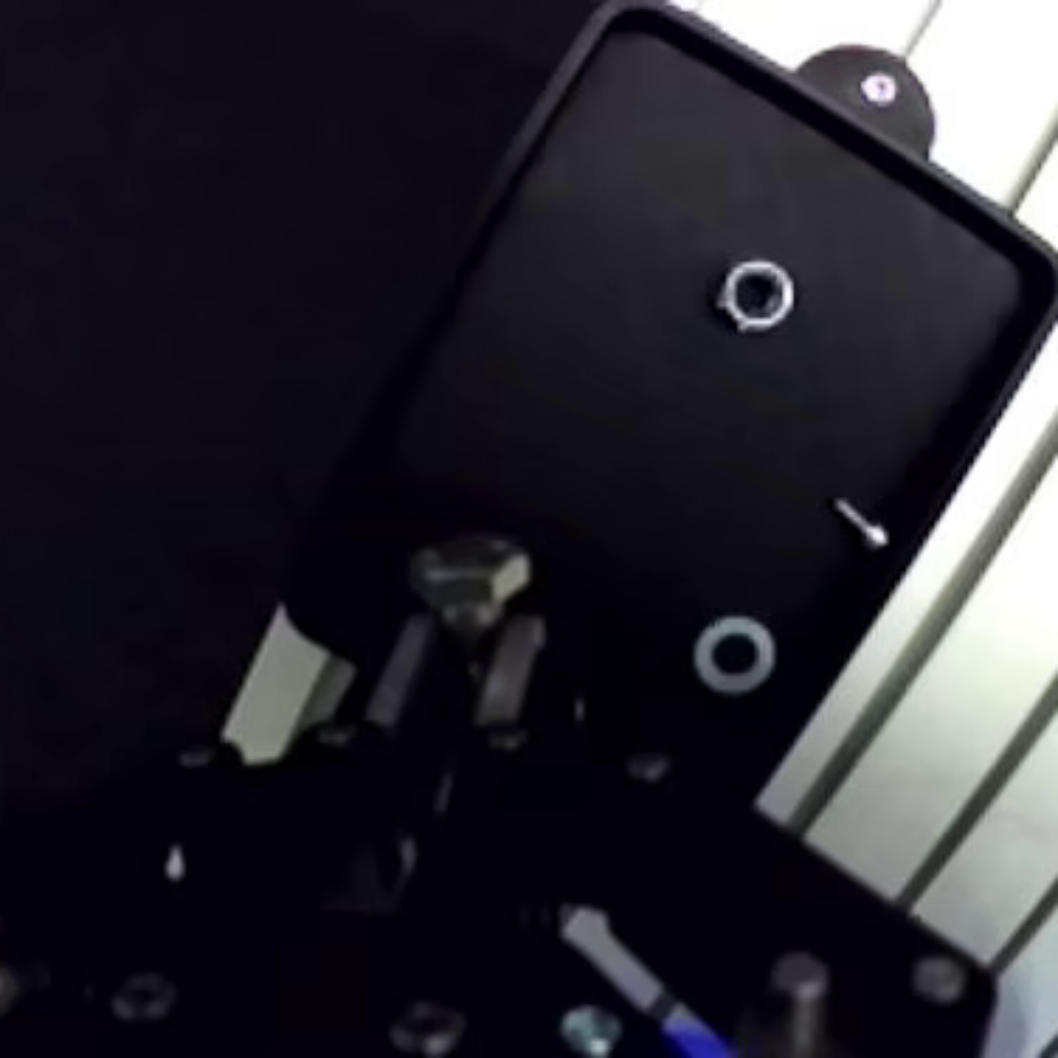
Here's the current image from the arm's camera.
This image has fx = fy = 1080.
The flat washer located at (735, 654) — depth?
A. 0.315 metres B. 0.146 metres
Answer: A
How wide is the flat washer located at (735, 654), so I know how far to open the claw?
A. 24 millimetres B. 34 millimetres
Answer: A
